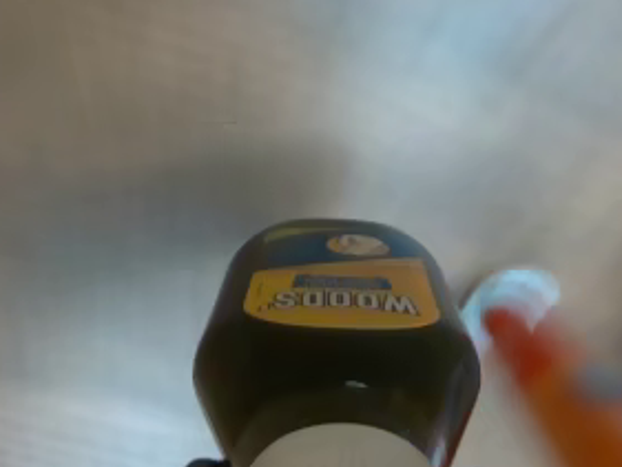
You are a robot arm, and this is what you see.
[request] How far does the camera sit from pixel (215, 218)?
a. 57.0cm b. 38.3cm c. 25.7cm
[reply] c
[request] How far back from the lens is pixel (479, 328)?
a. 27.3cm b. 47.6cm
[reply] a
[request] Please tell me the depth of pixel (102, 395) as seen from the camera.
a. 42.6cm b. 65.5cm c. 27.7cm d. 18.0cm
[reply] c
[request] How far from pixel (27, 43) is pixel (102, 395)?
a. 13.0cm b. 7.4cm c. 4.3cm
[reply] a
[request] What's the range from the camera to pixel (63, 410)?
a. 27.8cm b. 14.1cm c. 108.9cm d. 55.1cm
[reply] a
